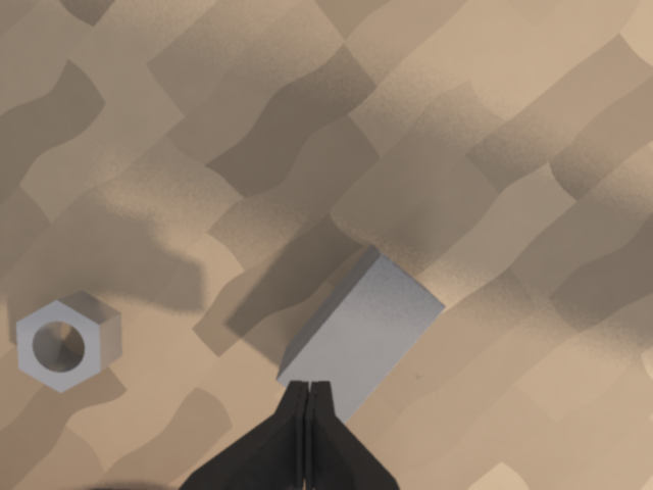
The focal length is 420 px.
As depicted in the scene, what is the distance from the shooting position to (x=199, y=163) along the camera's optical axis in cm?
20.3

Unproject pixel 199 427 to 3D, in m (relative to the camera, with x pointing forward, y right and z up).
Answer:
(0.218, -0.066, -0.095)

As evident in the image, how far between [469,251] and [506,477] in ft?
0.40

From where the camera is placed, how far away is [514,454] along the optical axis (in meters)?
0.22

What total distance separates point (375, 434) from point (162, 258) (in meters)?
0.14

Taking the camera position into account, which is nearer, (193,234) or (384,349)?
(384,349)

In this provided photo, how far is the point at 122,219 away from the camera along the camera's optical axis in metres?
0.21

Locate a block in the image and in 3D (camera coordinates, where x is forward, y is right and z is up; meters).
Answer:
(360, 331), at (0.171, 0.014, -0.035)

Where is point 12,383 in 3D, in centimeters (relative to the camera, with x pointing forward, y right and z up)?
(21.7, -16.3, -7.2)

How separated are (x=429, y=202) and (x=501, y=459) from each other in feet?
0.46

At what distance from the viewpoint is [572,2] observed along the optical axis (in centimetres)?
19.3

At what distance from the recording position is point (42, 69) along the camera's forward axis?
20.0cm

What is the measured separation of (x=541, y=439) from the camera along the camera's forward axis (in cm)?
21.6

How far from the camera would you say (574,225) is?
0.20 meters

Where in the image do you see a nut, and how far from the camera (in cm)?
(51, 349), 20.5 cm

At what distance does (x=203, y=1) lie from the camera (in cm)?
19.5

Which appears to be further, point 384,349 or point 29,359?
point 29,359

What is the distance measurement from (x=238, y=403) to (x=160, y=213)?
0.10 meters

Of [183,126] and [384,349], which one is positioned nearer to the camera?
[384,349]
